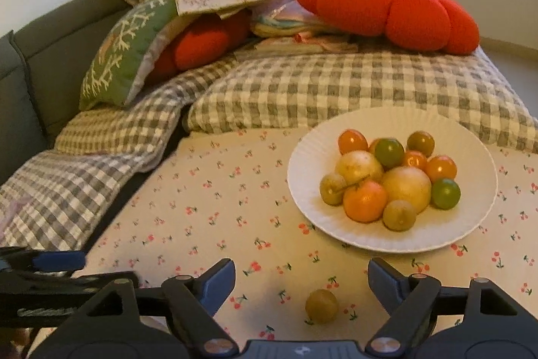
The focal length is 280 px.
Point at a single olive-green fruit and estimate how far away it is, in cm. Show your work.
Location: (322, 306)
Edge pixels: (304, 306), (339, 306)
Span in pixels = 339 − 304 = 35 px
Real span ≈ 2.6 cm
Distance from the camera = focal length × real span / span in pixels = 280 × 2.6 / 35 = 20.8 cm
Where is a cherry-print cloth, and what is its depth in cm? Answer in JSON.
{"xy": [212, 205], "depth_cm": 33.0}
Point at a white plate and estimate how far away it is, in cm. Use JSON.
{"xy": [471, 152], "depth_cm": 25.9}
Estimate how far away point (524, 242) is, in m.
0.22
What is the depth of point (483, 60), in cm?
40.5
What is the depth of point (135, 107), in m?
0.46
